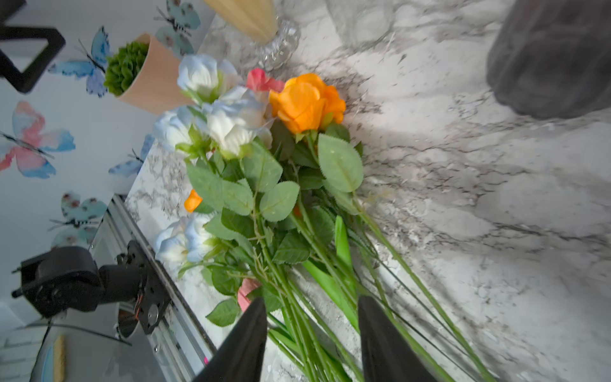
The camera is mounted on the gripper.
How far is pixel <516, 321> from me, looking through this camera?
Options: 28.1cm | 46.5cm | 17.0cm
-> 17.0cm
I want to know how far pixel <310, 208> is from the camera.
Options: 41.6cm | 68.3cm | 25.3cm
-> 25.3cm
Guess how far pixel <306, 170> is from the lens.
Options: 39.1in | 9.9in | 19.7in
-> 9.9in
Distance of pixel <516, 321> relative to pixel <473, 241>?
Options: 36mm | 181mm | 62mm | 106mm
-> 62mm
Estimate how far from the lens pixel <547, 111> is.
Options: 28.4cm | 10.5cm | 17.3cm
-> 17.3cm
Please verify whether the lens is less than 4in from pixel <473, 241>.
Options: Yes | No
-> No
